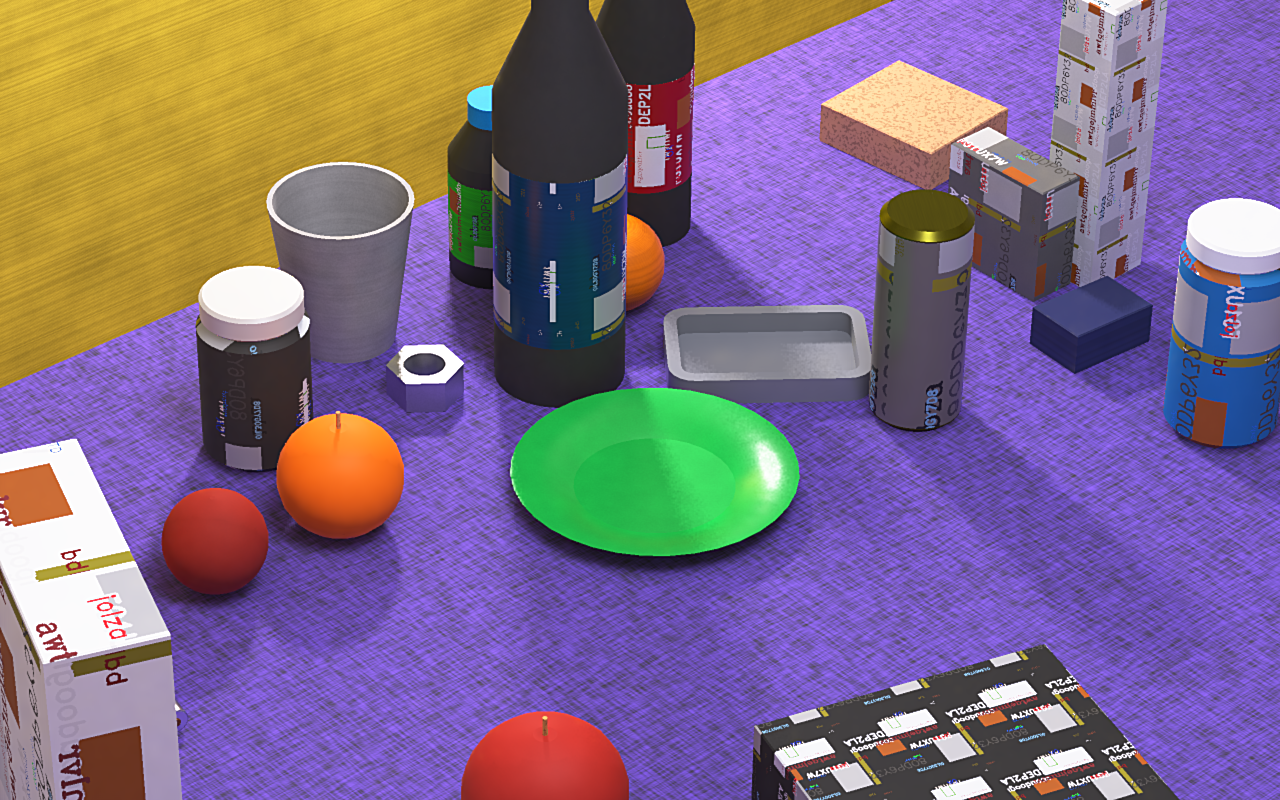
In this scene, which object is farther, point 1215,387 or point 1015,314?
point 1015,314

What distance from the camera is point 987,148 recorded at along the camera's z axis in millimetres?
2299

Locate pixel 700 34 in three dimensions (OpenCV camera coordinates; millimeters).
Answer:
(46, -278, 2930)

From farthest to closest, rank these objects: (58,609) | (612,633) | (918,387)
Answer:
1. (918,387)
2. (612,633)
3. (58,609)

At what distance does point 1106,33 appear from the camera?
221.3cm

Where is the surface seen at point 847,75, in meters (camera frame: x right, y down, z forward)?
(0.136, -0.213, 2.523)

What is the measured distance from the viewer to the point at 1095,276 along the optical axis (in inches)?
90.79

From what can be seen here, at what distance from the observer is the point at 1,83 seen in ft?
8.16

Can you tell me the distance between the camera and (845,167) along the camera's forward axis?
242.7cm

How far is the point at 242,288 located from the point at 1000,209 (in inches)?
18.56

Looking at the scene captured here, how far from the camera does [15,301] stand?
257.9cm

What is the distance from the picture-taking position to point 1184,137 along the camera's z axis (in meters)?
2.46

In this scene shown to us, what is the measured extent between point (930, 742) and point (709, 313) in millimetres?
460

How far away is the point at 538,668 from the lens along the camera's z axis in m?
2.01

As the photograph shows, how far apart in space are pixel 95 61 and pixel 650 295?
476 mm

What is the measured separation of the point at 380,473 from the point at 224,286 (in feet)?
0.47

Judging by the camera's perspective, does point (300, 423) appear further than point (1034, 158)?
No
